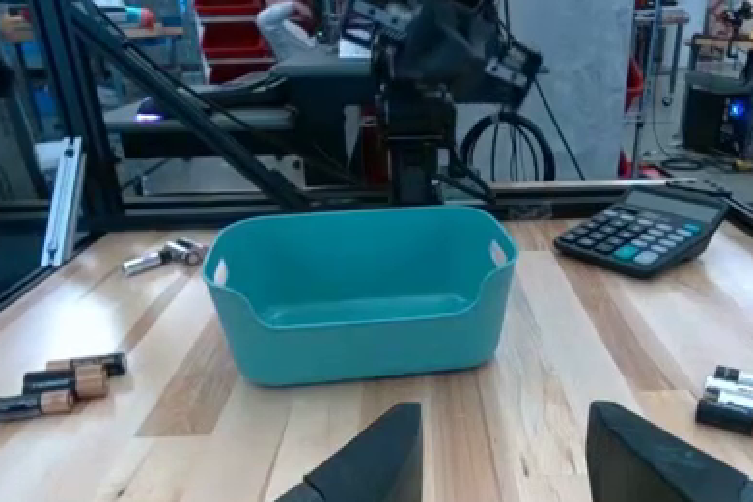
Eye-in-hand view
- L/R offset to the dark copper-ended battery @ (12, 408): left: 27.6 cm
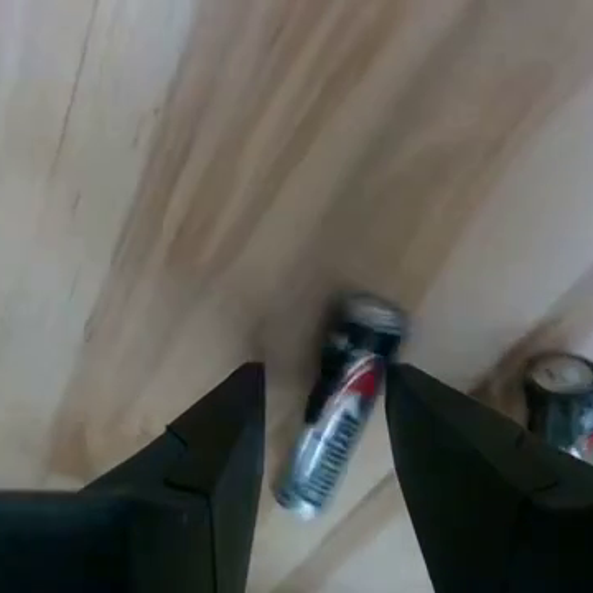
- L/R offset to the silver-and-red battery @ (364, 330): right: 0.7 cm
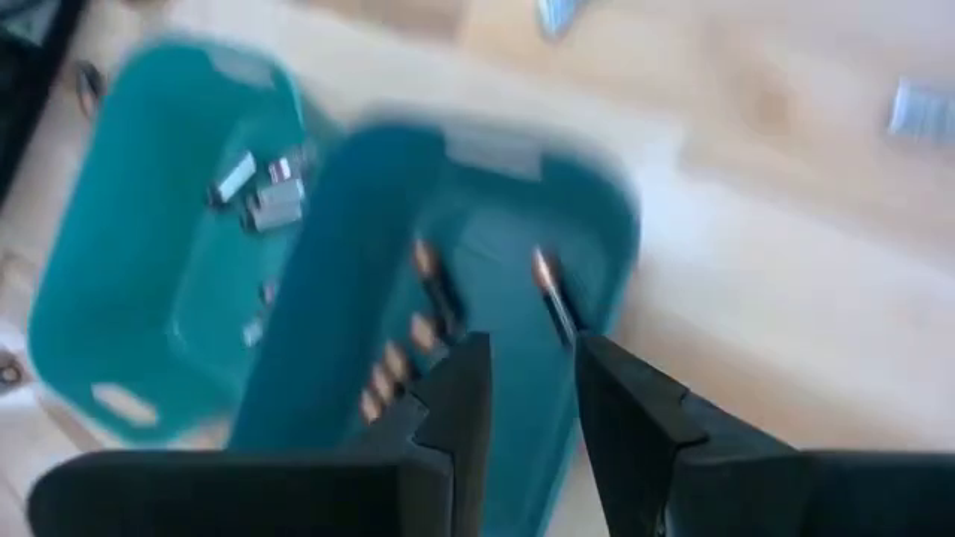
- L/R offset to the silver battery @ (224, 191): left: 18.9 cm
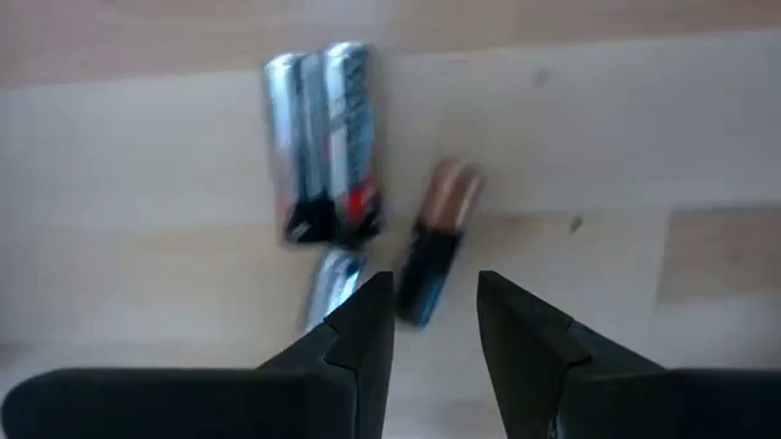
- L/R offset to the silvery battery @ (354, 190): left: 2.2 cm
